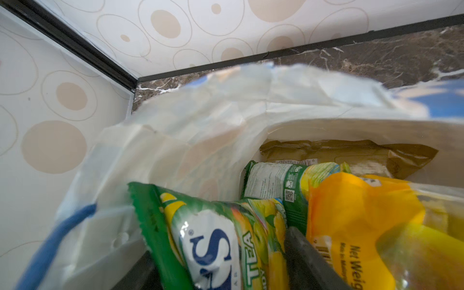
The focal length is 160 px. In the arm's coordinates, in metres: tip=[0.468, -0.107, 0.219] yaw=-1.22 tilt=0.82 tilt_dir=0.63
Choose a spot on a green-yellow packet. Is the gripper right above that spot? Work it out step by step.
Green-yellow packet: at (220, 226)
Spot straight below the gripper: (228, 238)
Error right in the picture ≈ 0.003 m
Error up in the picture ≈ 0.008 m
Picture right, in the arm's axes = (cos(yaw), sin(yaw)) = (cos(-1.22), sin(-1.22)) = (0.344, -0.939)
Picture up, in the arm's axes = (-sin(yaw), cos(yaw)) = (0.939, 0.344)
Move = error right · picture right + error up · picture up = 0.003 · (0.344, -0.939) + 0.008 · (0.939, 0.344) = (0.009, 0.000) m
Goal = tip + move = (0.468, -0.107) + (0.009, 0.000) = (0.477, -0.107) m
Distance to move = √(0.009² + 0.000²) = 0.009 m
Lined up (within 0.02 m)? 0.009 < 0.02, so yes
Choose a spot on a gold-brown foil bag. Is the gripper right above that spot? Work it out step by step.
Gold-brown foil bag: at (351, 155)
Spot straight below the gripper: (228, 238)
Error right in the picture ≈ 0.126 m
Error up in the picture ≈ 0.071 m
Picture right, in the arm's axes = (cos(yaw), sin(yaw)) = (cos(-1.22), sin(-1.22)) = (0.344, -0.939)
Picture up, in the arm's axes = (-sin(yaw), cos(yaw)) = (0.939, 0.344)
Move = error right · picture right + error up · picture up = 0.126 · (0.344, -0.939) + 0.071 · (0.939, 0.344) = (0.110, -0.094) m
Goal = tip + move = (0.468, -0.107) + (0.110, -0.094) = (0.578, -0.201) m
Distance to move = √(0.110² + (-0.094)²) = 0.145 m
Lined up (within 0.02 m)? 0.145 ≥ 0.02, so no
